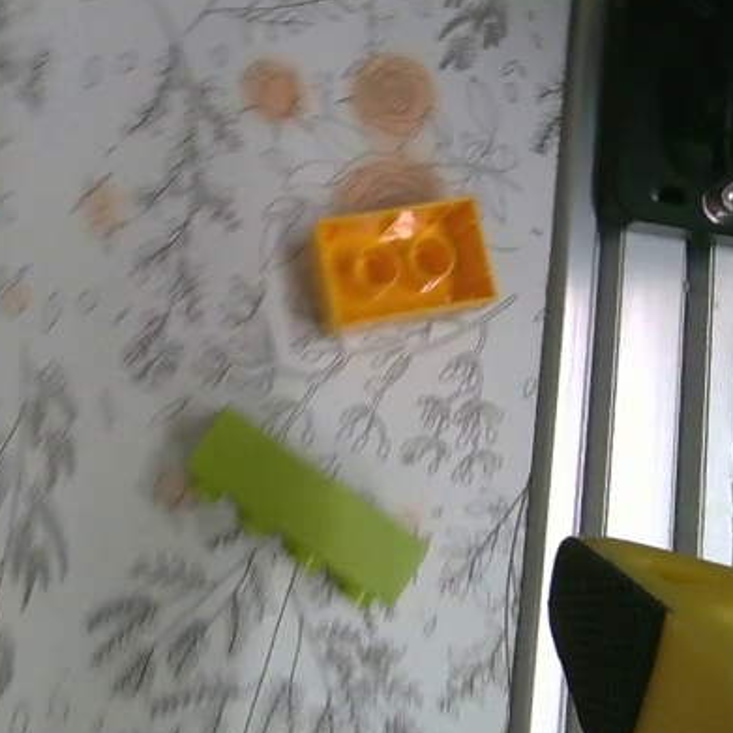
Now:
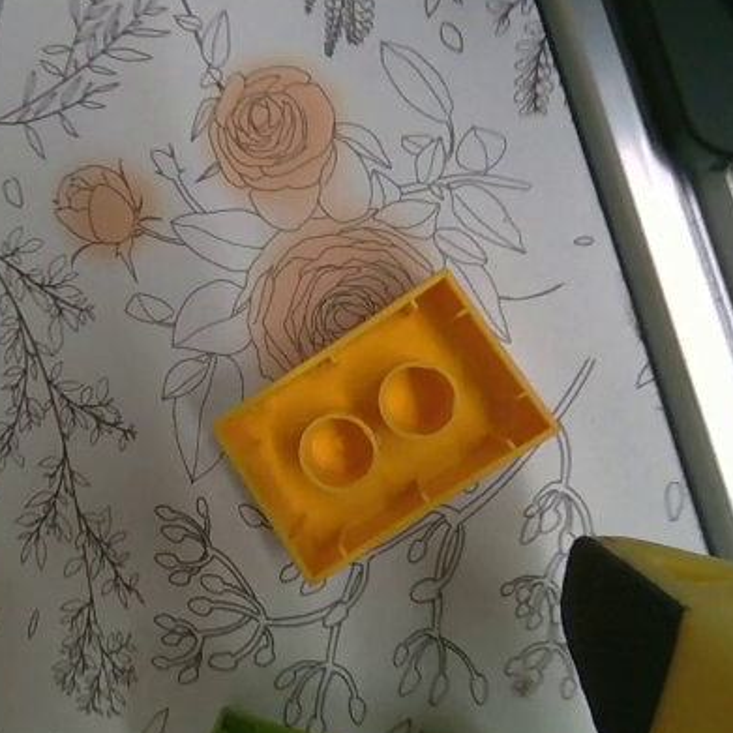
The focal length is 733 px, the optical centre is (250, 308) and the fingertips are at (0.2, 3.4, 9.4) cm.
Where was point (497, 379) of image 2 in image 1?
[475, 269]
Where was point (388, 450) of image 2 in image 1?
[399, 286]
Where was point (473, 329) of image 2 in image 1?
[475, 234]
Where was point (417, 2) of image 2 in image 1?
[500, 65]
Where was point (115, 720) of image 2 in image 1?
[151, 393]
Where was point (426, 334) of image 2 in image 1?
[446, 229]
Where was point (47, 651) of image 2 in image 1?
[124, 336]
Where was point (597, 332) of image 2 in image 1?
[524, 282]
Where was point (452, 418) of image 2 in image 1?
[439, 285]
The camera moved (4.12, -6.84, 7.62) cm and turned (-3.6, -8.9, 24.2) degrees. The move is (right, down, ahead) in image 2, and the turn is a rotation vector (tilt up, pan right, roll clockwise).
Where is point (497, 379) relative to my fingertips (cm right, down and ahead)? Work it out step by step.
Same point in image 1: (475, 269)
Lens distortion: small
With the camera's turn undone = (475, 269) rotated by (3.6, 8.9, -24.2) degrees = (557, 100)
Parallax in y = 100 − 379 = -279 px
Pixels from centre = 100 − 308 = -208 px
Depth = (focal length × move down − pixels from centre × move ahead) / parallax = (733 × (-6.84) − (-208) × 7.62) / (-279) = (-5013.72 − (-1584.96)) / (-279) = -3428.76 / (-279) = 12.3 cm
Right of the camera = (x − centre x) × depth / focal length = (497 − 250) × 12.3 / 733 = 4.1 cm
Down from the camera = (y − centre y) × depth / focal length = (379 − 308) × 12.3 / 733 = 1.2 cm
Offset = (right, down, depth) − fingertips = (4.1, 1.2, 12.3) − (0.2, 3.4, 9.4) = (3.9, -2.2, 2.9) cm
If I closed now, would that point be between the fingertips? no
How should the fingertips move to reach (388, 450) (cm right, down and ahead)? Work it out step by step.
Same point in image 1: (399, 286)
Lens distortion: small
With the camera's turn undone = (399, 286) rotated by (3.6, 8.9, -24.2) degrees = (487, 152)
Parallax in y = 152 − 450 = -298 px
Pixels from centre = 152 − 308 = -156 px
Depth = (focal length × move down − pixels from centre × move ahead) / parallax = (733 × (-6.84) − (-156) × 7.62) / (-298) = (-5013.72 − (-1188.72)) / (-298) = -3825 / (-298) = 12.8 cm
Right of the camera = (x − centre x) × depth / focal length = (388 − 250) × 12.8 / 733 = 2.4 cm
Down from the camera = (y − centre y) × depth / focal length = (450 − 308) × 12.8 / 733 = 2.5 cm
Offset = (right, down, depth) − fingertips = (2.4, 2.5, 12.8) − (0.2, 3.4, 9.4) = (2.2, -0.9, 3.4) cm
If I closed now, would that point be between the fingertips? no
